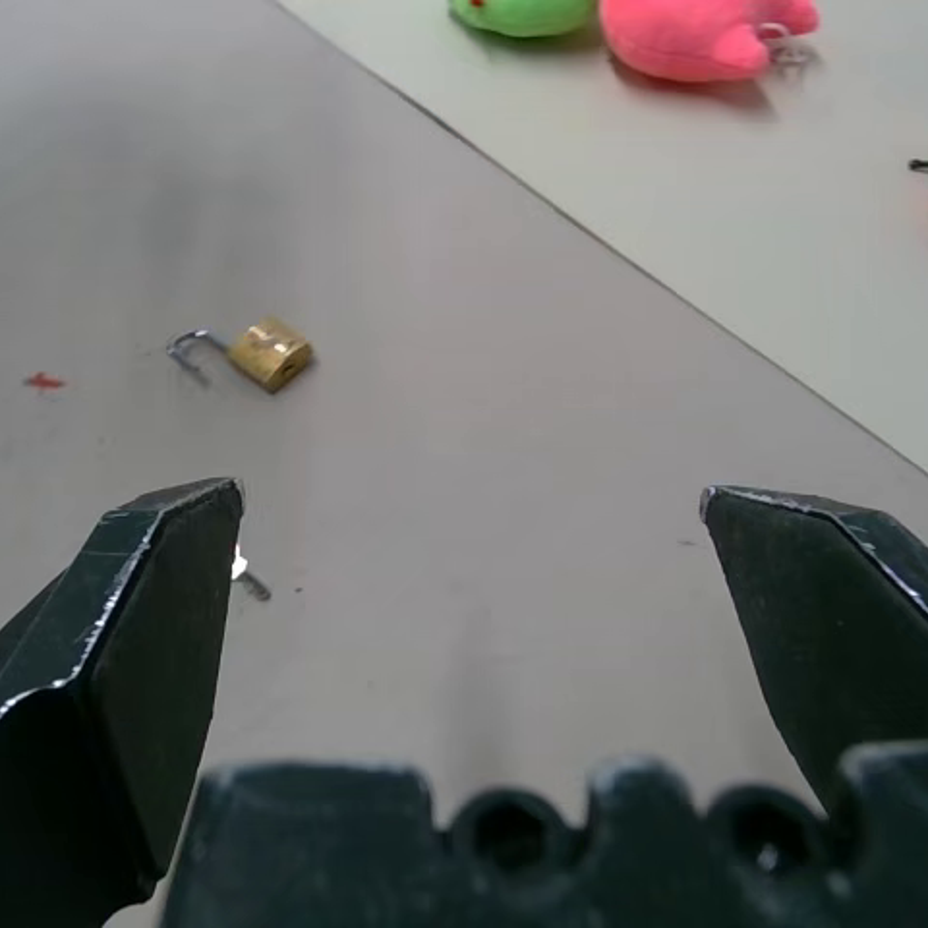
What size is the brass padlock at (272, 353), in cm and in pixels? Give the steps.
Actual size ≈ 2.5 cm
Opposite edges: (247, 328), (295, 376)
Size in pixels = √((295 - 247)² + (376 - 328)²) = 68 px
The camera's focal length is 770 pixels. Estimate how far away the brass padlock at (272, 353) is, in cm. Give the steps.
Depth = focal length × actual size / size in pixels = 770 × 2.5 / 68 = 28.3 cm
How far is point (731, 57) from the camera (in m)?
0.367
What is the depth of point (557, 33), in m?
0.413
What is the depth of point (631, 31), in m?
0.367
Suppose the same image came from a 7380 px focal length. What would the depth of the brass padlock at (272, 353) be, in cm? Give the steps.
Depth = focal length × actual size / size in pixels = 7380 × 2.5 / 68 = 271.3 cm
